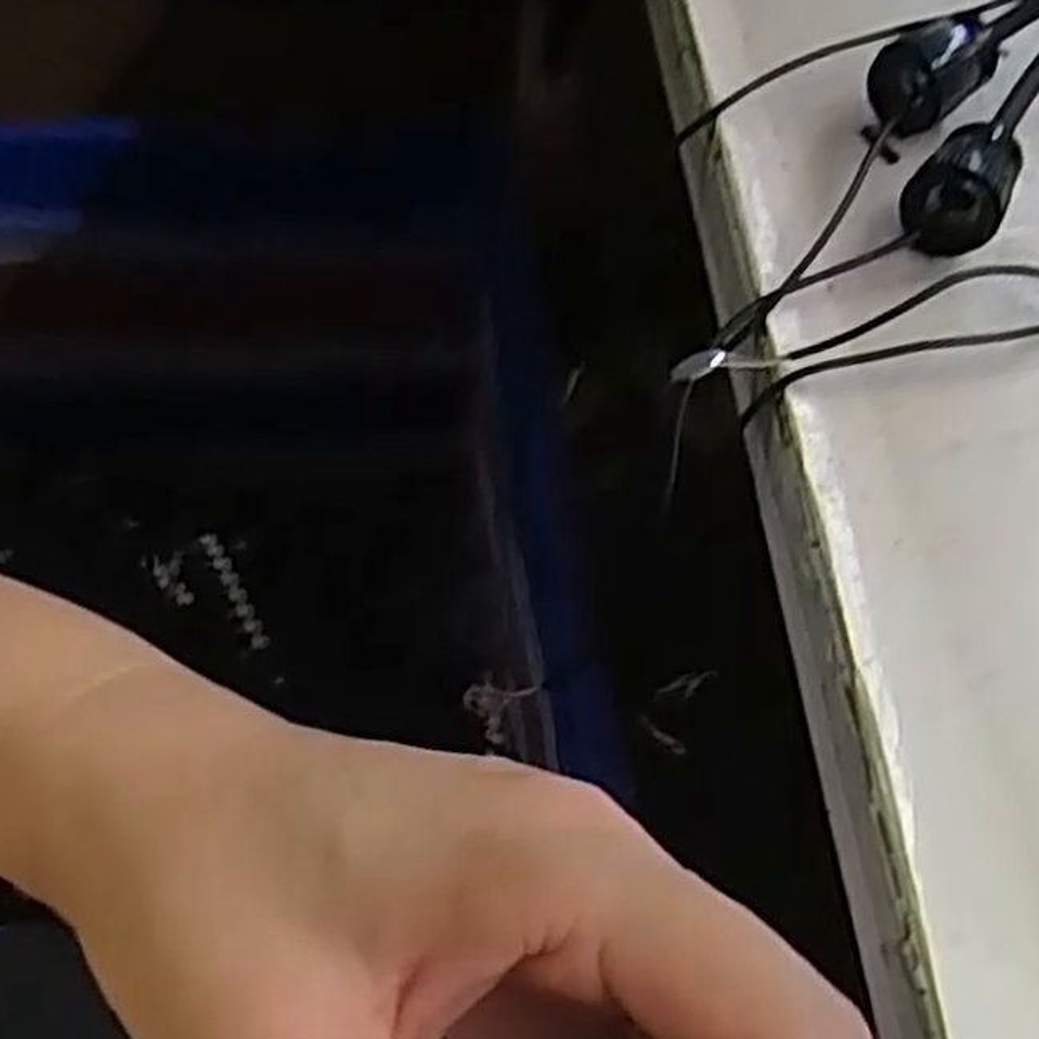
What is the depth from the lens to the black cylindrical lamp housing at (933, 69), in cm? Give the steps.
Edges: (876, 123), (990, 29)
Physical size parallel to the image plane: about 4.6 cm
Apparent size = sqrt((990 - 876)^2 + (123 - 29)^2) = 148 px
Focal length: about 1180 px
Distance = focal length * physical size / apparent size = 1180 * 4.6 / 148 = 36.7 cm
